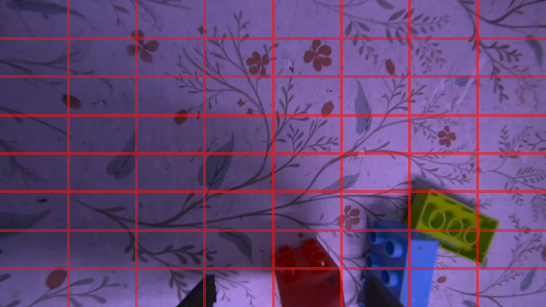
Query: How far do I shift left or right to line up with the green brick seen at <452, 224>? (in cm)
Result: Right 11.4 centimetres
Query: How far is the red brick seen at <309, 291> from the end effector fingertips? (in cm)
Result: About 1.1 centimetres
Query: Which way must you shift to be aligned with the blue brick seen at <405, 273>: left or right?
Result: Right
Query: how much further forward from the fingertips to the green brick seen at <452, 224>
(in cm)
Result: About 4.7 centimetres
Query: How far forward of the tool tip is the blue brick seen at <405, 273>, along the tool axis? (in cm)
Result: About 1.1 centimetres
